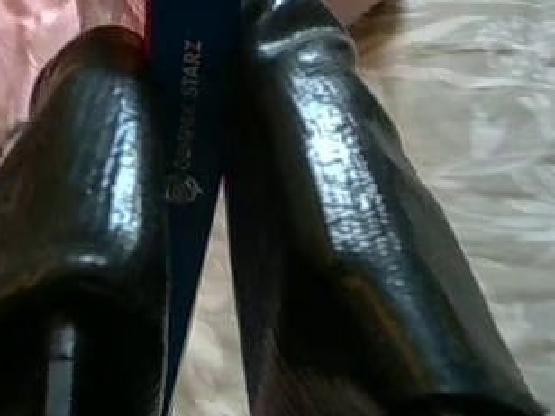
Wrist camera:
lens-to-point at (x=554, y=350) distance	18 inches
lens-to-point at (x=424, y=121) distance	22 inches
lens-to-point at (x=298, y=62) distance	3 inches
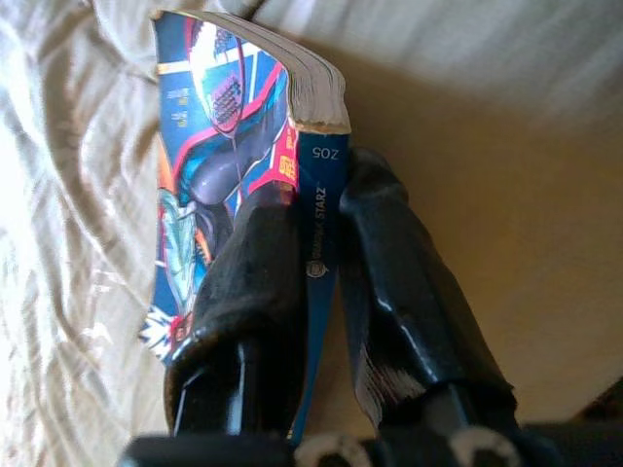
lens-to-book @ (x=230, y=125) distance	6 inches
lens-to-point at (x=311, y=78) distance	4 inches
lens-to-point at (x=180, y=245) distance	9 inches
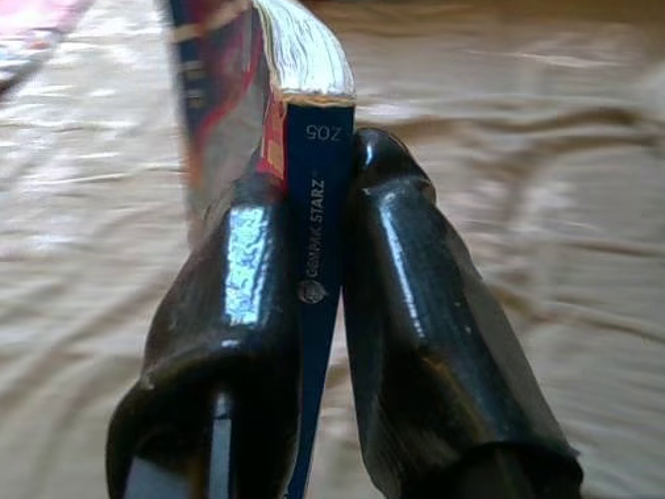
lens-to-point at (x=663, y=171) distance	20 inches
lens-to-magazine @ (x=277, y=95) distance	3 inches
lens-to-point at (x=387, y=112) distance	24 inches
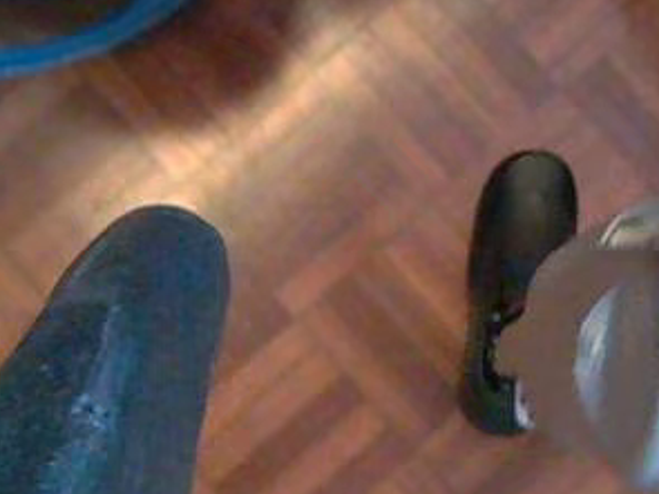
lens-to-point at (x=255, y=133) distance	25 inches
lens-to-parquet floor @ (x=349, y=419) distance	25 inches
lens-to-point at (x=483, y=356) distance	23 inches
